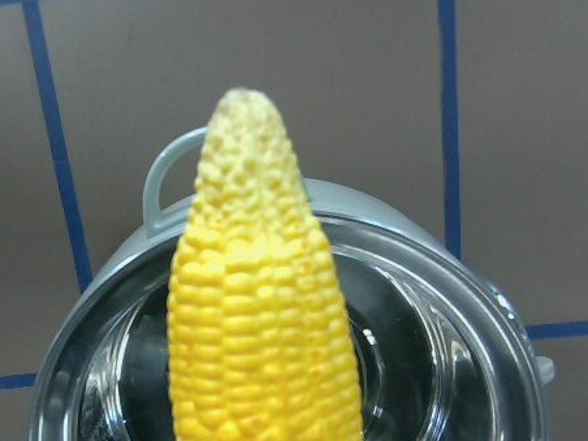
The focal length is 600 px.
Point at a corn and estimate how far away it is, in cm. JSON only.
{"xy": [263, 363], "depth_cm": 12.3}
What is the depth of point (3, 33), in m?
0.353
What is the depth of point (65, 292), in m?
0.395
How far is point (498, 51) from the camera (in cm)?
34.7
